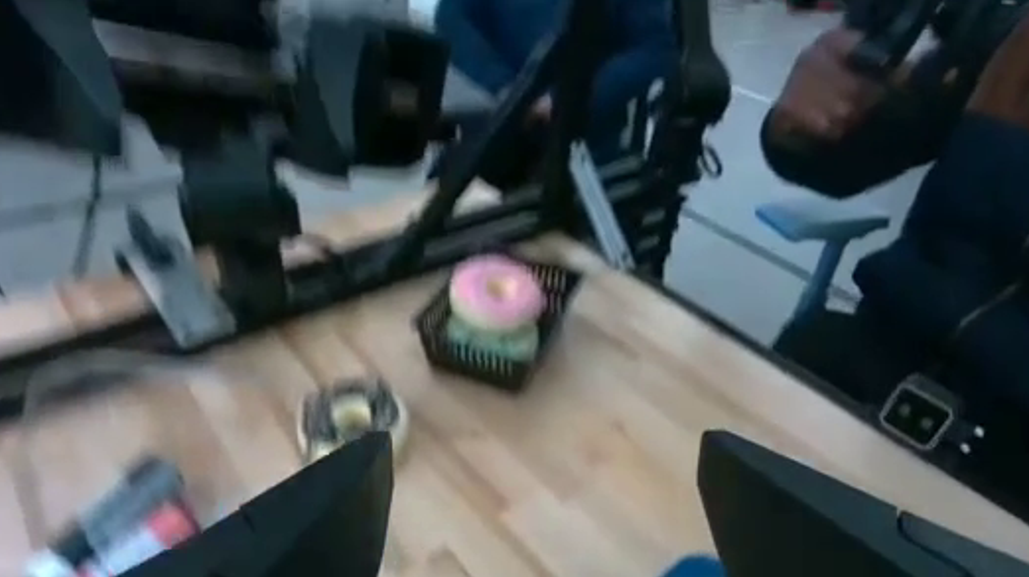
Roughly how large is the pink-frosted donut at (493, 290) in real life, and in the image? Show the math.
Actual span ≈ 8.2 cm
Edges: (450, 293), (543, 293)
Apparent span = 543 - 450 = 93 px
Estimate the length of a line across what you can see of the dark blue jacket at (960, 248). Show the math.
Actual span ≈ 29.0 cm
Edges: (915, 340), (1020, 129)
Apparent span = sqrt((1020 - 915)^2 + (340 - 129)^2) = 236 px
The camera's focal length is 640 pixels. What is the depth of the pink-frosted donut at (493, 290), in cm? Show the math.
Depth = focal length * actual span / apparent span = 640 * 8.2 / 93 = 56.4 cm
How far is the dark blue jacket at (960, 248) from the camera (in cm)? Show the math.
Depth = focal length * actual span / apparent span = 640 * 29.0 / 236 = 78.6 cm
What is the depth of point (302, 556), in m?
0.067
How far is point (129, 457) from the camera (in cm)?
47.1
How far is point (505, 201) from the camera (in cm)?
78.7
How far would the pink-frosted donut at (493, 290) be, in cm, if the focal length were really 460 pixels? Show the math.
Depth = focal length * actual span / apparent span = 460 * 8.2 / 93 = 40.6 cm
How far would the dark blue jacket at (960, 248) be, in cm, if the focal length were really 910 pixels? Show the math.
Depth = focal length * actual span / apparent span = 910 * 29.0 / 236 = 111.8 cm
